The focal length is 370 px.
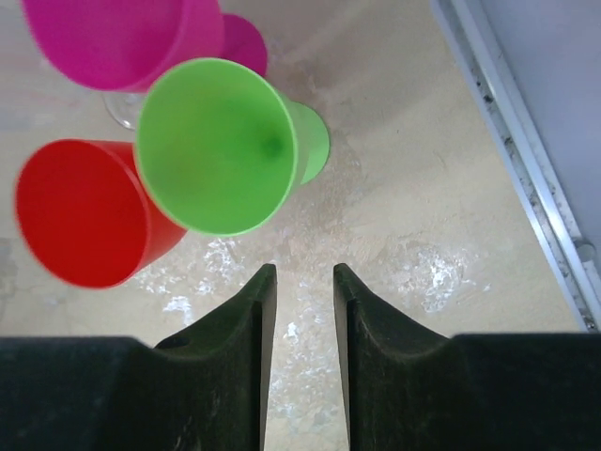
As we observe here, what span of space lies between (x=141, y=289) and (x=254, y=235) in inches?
5.70

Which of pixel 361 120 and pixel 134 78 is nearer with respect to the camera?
pixel 134 78

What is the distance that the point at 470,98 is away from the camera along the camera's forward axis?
1.000 feet

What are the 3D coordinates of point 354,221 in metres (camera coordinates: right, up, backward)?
(0.044, 0.009, -0.345)

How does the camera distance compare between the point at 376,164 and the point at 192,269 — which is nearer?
the point at 376,164

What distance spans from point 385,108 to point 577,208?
0.611 feet

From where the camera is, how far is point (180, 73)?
0.17 meters

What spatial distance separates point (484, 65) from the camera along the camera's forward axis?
302mm

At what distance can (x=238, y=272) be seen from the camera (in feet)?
1.23

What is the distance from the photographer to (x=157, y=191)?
182 millimetres

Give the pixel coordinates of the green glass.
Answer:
[217, 145]

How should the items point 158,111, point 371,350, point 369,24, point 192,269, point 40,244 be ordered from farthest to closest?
point 192,269, point 369,24, point 40,244, point 158,111, point 371,350

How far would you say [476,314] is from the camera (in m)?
0.35

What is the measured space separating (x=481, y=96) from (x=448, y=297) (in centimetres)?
18.2

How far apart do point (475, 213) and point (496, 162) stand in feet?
0.15

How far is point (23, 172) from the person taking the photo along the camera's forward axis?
0.637ft

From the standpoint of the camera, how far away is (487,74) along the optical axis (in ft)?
1.00

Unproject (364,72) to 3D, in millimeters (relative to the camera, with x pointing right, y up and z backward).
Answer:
(49, 134, -311)
